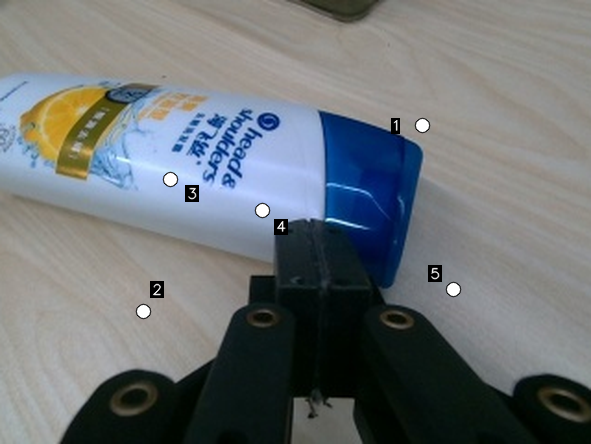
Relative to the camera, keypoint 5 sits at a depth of 0.127m.
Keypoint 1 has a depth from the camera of 0.161m.
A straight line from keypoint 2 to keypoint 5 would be 0.101m long.
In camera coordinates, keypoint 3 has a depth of 0.121m.
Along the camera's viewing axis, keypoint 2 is 0.133m out.
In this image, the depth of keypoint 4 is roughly 0.104m.
